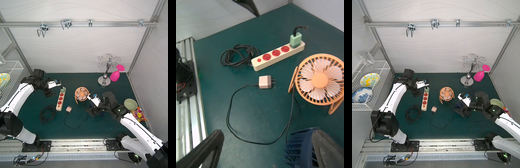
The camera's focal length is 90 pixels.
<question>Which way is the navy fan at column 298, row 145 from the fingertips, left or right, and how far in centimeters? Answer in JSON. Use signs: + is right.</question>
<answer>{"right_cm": 6.4}</answer>
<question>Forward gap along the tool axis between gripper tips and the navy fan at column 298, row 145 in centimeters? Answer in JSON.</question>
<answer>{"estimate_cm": 5.0}</answer>
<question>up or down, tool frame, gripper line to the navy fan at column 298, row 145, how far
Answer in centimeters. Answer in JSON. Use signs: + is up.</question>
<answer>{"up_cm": -9.6}</answer>
